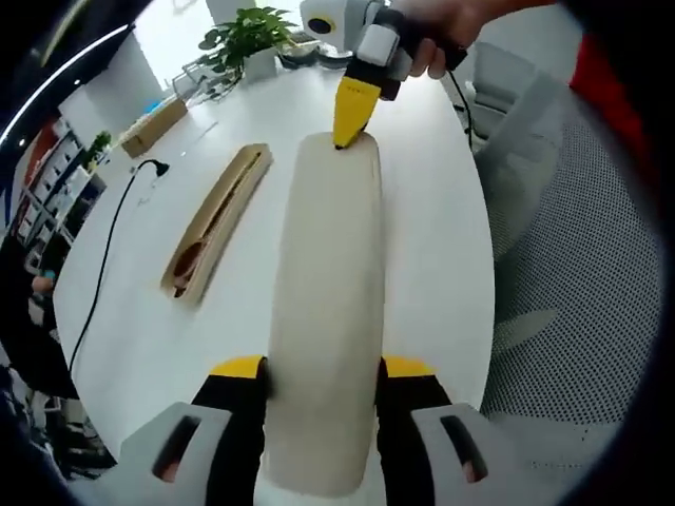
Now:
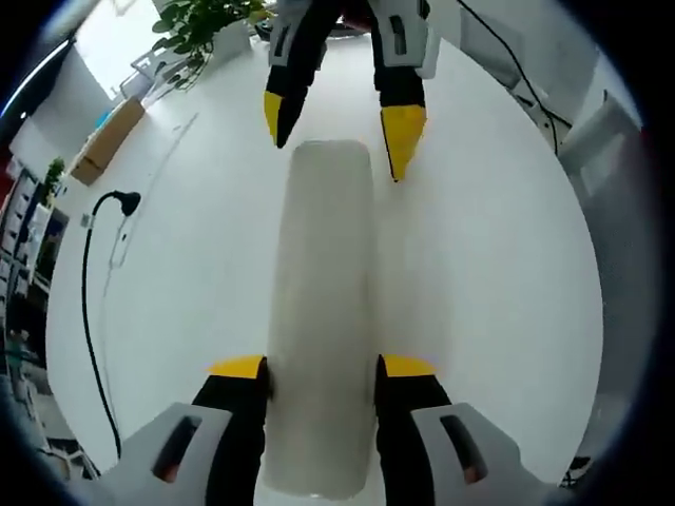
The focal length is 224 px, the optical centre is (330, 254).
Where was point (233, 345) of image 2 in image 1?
[182, 229]
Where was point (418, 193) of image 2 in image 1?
[294, 164]
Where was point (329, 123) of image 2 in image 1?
[275, 132]
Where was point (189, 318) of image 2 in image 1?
[170, 220]
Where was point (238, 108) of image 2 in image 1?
[239, 121]
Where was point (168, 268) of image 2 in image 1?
[171, 199]
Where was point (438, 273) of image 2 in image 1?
[279, 199]
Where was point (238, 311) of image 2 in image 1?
[191, 214]
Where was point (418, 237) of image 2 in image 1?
[279, 183]
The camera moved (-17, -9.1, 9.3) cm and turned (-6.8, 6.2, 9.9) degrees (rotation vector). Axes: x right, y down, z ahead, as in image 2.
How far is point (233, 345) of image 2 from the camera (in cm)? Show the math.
Match in image 1: (182, 229)
Lens distortion: too large to triangulate
Depth ≈ 14.0 cm
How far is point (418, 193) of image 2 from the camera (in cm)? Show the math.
Match in image 1: (294, 164)
Lens distortion: too large to triangulate
Depth ≈ 16.3 cm
